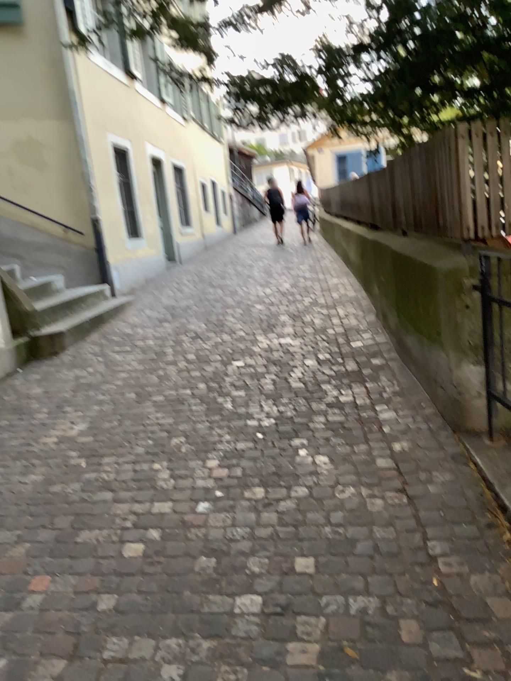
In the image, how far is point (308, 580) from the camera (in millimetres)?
2066

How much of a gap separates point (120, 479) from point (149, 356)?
2165 millimetres

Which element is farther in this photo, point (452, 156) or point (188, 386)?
point (188, 386)

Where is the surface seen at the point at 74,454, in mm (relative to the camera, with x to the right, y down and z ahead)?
(-1038, 664, 3217)

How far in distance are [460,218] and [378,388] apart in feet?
4.27

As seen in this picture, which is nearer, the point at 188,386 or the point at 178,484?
the point at 178,484

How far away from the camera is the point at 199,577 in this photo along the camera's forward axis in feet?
6.99

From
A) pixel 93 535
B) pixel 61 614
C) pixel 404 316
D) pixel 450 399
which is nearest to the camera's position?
pixel 61 614

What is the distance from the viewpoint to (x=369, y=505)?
8.17ft

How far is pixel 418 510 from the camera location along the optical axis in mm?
2410

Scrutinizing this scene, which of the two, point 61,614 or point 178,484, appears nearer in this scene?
point 61,614

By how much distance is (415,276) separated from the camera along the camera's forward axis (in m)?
3.55

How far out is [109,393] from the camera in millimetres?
4160

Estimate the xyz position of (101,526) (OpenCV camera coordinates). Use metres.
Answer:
(-0.69, 0.84, 2.50)

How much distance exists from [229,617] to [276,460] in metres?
1.10

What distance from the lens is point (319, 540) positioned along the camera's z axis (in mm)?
2289

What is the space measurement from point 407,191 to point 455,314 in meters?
1.26

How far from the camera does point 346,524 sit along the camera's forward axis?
238 centimetres

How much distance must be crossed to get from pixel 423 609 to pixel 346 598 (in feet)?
0.85

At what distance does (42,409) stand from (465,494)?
2821 mm

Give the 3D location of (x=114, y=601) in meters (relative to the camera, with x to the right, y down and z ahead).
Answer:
(-0.51, 0.95, 2.04)

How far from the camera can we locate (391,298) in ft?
13.8

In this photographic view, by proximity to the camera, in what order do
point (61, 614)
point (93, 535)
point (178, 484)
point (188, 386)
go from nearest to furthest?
point (61, 614) < point (93, 535) < point (178, 484) < point (188, 386)
